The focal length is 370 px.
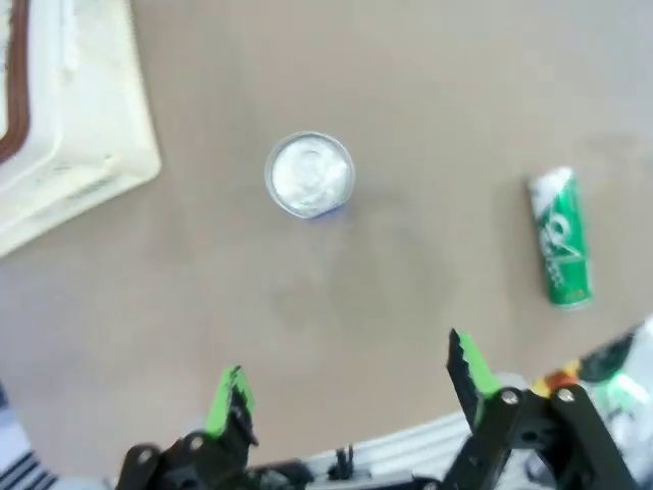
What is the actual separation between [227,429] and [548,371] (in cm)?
40.2

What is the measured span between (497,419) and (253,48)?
379mm

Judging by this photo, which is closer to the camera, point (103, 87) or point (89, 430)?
point (103, 87)

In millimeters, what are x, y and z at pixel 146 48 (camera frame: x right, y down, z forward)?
(-203, -227, 336)

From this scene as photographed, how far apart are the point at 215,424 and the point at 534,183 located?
0.357 metres

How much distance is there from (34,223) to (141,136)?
15.8cm

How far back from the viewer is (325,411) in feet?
1.203

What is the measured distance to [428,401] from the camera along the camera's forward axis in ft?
1.201

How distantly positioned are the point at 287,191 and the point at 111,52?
25.3cm

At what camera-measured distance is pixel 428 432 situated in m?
0.515

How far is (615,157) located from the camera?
13.65 inches

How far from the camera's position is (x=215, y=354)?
36.2cm

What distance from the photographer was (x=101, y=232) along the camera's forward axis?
352 mm

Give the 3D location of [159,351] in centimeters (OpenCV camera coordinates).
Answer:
(-18.2, 10.8, 36.2)

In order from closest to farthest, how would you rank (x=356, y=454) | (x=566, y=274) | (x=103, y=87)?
(x=103, y=87), (x=566, y=274), (x=356, y=454)

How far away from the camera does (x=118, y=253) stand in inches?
13.94

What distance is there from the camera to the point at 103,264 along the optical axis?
1.165 feet

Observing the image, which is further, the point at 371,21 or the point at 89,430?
the point at 89,430

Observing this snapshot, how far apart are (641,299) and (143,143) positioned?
0.621 meters

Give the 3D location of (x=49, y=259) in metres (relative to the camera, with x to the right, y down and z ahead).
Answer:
(-0.334, 0.010, 0.355)

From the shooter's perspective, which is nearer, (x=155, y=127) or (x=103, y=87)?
(x=103, y=87)

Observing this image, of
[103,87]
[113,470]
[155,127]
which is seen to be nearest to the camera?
[103,87]

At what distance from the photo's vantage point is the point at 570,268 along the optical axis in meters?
0.310
